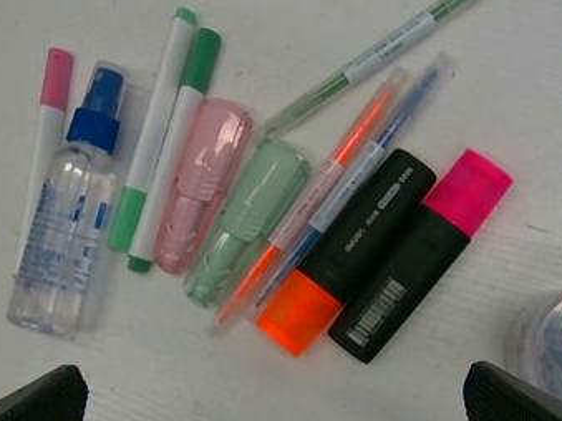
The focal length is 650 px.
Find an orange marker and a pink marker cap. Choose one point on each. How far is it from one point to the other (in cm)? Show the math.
Orange marker: at (372, 116), depth ≈ 30.3 cm
Pink marker cap: at (471, 188), depth ≈ 28.5 cm
Gap in the image plane ≈ 5.4 cm
Depth gap = 30.3 - 28.5 = 1.8 cm
Straight-line distance = √(gap in the image plane² + depth gap²) = √(5.4² + 1.8²) = 5.7 cm
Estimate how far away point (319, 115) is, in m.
0.311
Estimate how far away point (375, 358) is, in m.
0.301
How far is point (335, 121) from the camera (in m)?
0.310
